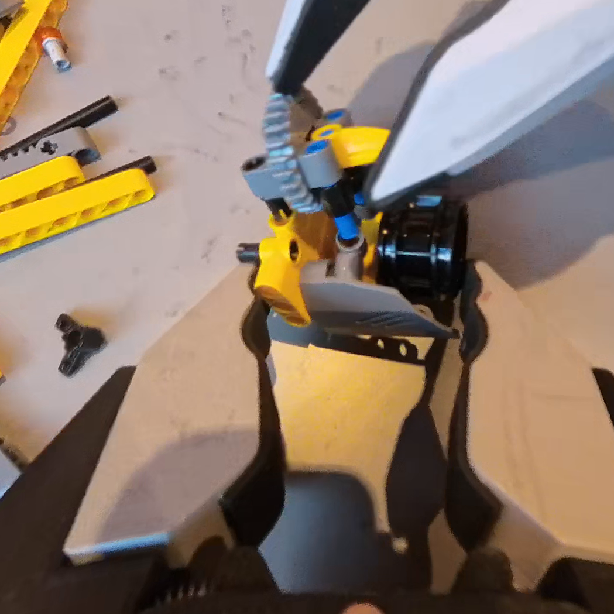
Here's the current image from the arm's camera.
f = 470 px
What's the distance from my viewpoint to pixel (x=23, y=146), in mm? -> Pixel (x=23, y=146) sits about 165 mm away.
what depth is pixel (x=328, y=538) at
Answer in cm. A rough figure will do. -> Close to 14 cm.
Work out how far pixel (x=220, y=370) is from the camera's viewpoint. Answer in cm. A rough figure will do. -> Depth: 9 cm.
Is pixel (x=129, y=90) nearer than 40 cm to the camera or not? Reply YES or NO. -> YES
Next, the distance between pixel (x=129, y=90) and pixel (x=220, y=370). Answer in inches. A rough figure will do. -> Straight line: 5 in.
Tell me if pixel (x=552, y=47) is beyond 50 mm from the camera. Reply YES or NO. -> YES
